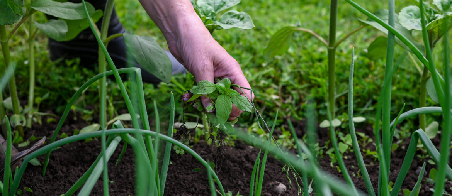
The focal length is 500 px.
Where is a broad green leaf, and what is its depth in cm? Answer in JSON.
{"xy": [397, 27], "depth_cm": 86.9}
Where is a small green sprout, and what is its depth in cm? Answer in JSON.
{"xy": [219, 98], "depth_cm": 74.3}
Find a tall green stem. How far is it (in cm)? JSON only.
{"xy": [31, 70], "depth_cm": 103.6}
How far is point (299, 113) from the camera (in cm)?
117.7
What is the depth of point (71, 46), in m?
1.372
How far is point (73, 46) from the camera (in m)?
1.371
